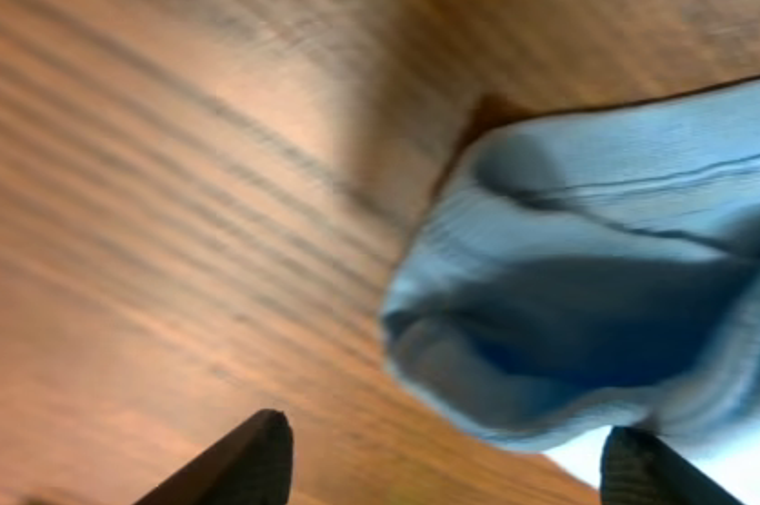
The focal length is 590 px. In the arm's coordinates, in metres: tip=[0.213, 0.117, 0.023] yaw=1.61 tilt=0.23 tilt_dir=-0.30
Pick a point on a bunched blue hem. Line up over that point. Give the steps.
Bunched blue hem: at (595, 306)
Going straight down, the gripper lands at: (458, 322)
Gap right in the image ≈ 0.026 m
Gap up in the image ≈ 0.005 m
Image right, in the arm's axes = (cos(yaw), sin(yaw)) = (cos(1.61), sin(1.61)) = (-0.039, 0.999)
Image up, in the arm's axes = (-sin(yaw), cos(yaw)) = (-0.999, -0.039)
Move = gap right × image right + gap up × image up = 0.026 × (-0.039, 0.999) + 0.005 × (-0.999, -0.039) = (-0.006, 0.026) m
Goal = tip + move = (0.213, 0.117) + (-0.006, 0.026) = (0.207, 0.143) m
Length of the move = √((-0.006)² + 0.026²) = 0.027 m
Lined up to begin with (within 0.02 m)? 0.027 ≥ 0.02, so no
